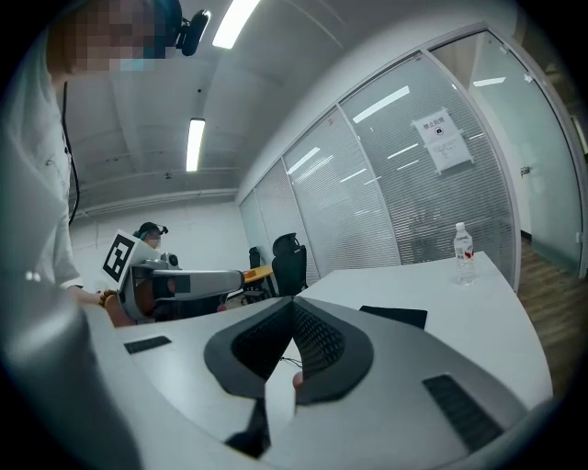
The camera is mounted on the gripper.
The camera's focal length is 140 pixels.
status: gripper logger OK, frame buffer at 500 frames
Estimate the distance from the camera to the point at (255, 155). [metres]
2.53

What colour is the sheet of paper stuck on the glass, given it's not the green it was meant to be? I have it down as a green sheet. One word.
White

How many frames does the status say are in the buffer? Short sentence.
The buffer is at 500 frames.

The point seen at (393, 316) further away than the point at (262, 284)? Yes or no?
No

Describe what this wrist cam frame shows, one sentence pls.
A fisheye view past dark gripper jaws over a white table in an office with glass partitions, with people wearing head-mounted gear on the left.

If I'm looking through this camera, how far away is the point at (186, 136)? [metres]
2.02

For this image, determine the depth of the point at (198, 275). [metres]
0.13

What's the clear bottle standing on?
The clear bottle is standing on the white table.

